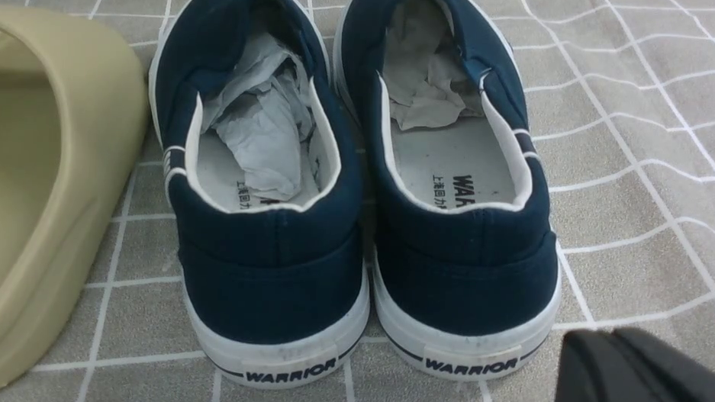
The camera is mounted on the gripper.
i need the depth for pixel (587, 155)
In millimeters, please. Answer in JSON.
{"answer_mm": 355}
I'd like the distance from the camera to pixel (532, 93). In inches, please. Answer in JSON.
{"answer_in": 16}
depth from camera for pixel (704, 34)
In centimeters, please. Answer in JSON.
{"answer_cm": 44}
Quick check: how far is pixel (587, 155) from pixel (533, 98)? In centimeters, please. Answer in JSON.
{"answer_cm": 5}
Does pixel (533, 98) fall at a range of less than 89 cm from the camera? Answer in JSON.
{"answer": true}
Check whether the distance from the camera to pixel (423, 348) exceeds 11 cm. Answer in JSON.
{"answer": true}
